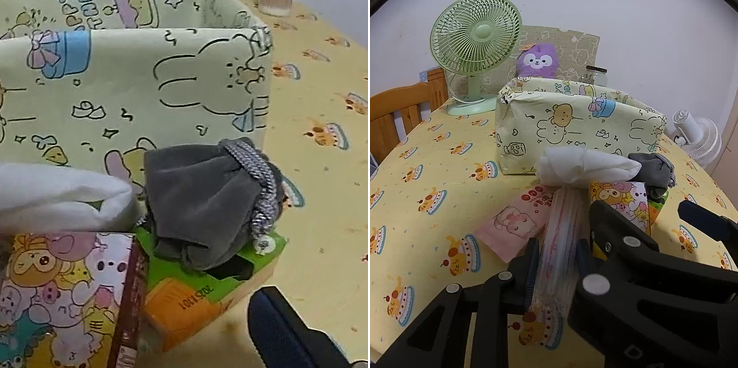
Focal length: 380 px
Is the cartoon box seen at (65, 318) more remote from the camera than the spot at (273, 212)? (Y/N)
N
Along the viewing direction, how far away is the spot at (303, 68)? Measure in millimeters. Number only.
382
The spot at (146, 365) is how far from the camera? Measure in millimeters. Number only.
143
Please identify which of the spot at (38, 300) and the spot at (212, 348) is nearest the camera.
spot at (38, 300)
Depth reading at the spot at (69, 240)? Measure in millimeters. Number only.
133
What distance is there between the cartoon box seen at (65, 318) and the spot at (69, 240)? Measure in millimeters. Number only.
29
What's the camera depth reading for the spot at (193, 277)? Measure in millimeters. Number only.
149
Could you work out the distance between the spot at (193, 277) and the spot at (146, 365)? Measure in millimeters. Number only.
41
